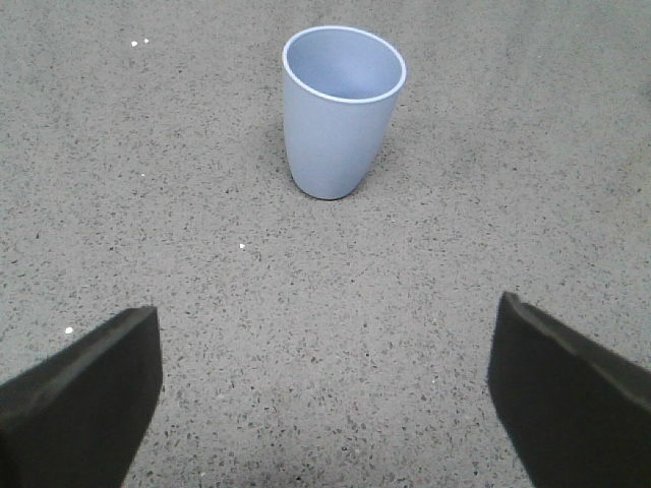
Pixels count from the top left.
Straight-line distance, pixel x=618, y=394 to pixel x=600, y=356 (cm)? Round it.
1 cm
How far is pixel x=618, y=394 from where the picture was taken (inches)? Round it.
3 in
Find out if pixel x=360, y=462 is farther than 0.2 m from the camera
yep
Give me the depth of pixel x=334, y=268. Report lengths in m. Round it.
0.34 m
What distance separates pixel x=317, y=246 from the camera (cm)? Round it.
35 cm
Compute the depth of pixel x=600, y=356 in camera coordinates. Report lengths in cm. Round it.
8 cm
